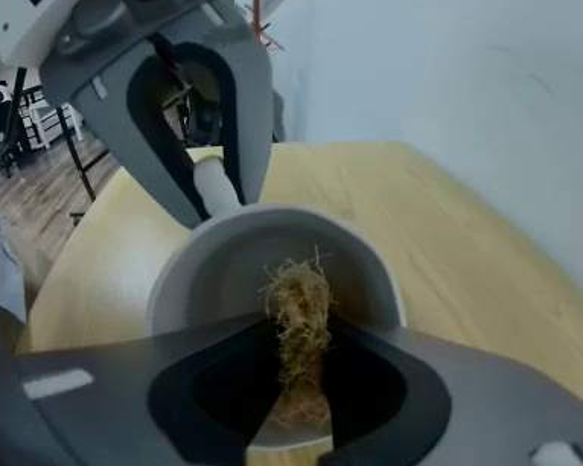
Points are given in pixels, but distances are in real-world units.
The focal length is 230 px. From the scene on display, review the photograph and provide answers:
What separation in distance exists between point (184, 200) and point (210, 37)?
0.079 meters

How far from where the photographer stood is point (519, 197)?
0.253 m

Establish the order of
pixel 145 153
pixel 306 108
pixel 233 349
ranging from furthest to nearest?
pixel 306 108, pixel 145 153, pixel 233 349

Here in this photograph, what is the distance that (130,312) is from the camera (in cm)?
17.6

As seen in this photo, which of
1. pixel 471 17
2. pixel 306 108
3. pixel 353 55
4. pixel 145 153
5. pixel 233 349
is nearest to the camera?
pixel 233 349

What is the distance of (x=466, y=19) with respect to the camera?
224 mm

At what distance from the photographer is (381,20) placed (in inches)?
16.38

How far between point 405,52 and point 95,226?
0.670 meters

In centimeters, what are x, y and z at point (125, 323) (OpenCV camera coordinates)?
(-13.7, 7.9, 16.7)

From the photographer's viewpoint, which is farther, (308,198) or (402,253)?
(308,198)

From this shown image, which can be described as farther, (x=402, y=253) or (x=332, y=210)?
(x=332, y=210)

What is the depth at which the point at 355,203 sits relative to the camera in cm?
30.3

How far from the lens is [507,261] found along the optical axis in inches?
8.71

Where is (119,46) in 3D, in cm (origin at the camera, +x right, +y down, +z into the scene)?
(-8.3, -8.3, 7.2)

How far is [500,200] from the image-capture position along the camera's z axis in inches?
11.33

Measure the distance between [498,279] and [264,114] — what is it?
0.952ft

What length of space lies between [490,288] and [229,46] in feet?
1.008

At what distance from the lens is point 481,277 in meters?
0.209

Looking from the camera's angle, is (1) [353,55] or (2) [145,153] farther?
(1) [353,55]

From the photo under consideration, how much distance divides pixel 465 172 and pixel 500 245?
0.563 feet

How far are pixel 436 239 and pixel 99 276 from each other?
37.6cm

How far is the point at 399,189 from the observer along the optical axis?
1.089 ft

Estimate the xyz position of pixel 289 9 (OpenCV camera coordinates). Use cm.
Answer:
(-3.0, -138.9, 104.3)
